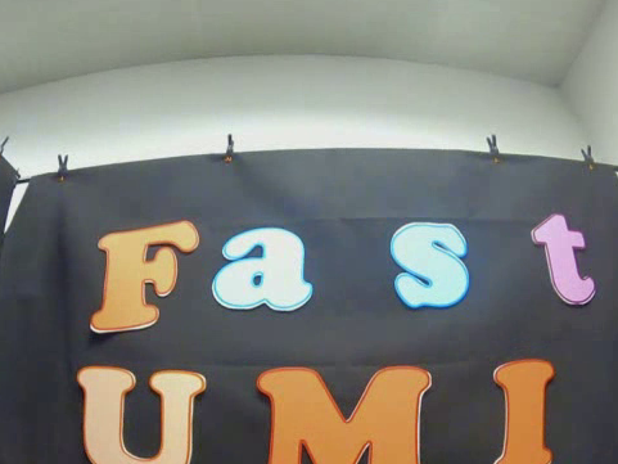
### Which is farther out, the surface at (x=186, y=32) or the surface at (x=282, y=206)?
surface at (x=186, y=32)

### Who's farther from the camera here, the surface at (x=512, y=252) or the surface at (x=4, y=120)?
surface at (x=4, y=120)

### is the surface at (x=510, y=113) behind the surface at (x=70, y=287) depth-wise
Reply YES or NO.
YES

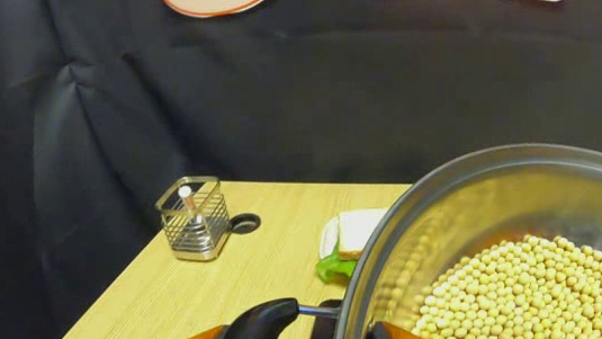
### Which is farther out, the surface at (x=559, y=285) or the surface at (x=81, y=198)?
surface at (x=81, y=198)

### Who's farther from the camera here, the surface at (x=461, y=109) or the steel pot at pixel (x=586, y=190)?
surface at (x=461, y=109)

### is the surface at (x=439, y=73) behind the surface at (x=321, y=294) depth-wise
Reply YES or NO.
YES

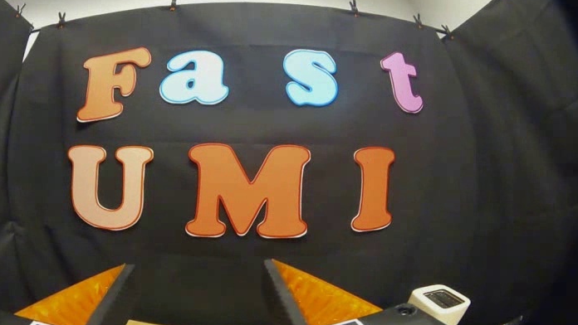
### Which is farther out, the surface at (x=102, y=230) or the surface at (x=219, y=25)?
surface at (x=219, y=25)

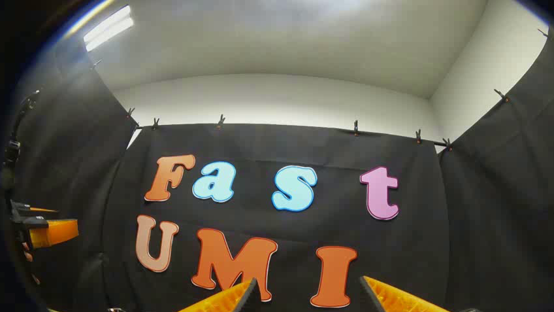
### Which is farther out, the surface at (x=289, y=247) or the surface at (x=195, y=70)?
surface at (x=195, y=70)

